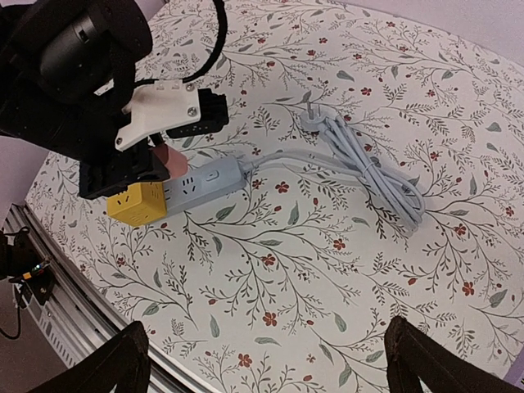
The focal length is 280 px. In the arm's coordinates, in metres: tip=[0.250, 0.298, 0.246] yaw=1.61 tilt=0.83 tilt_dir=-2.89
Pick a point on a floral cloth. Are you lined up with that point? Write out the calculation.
Floral cloth: pixel (270, 288)
Spot straight below the gripper: (312, 310)
Gap right in the image ≈ -0.050 m
Gap up in the image ≈ 0.029 m
Image right, in the arm's axes = (cos(yaw), sin(yaw)) = (cos(1.61), sin(1.61)) = (-0.039, 0.999)
Image up, in the arm's axes = (-sin(yaw), cos(yaw)) = (-0.999, -0.039)
Move = gap right · image right + gap up · image up = -0.050 · (-0.039, 0.999) + 0.029 · (-0.999, -0.039) = (-0.027, -0.051) m
New position = tip + move = (0.250, 0.298) + (-0.027, -0.051) = (0.223, 0.247) m
Distance to move = √((-0.027)² + (-0.051)²) = 0.058 m
Lined up (within 0.02 m)? 0.058 ≥ 0.02, so no
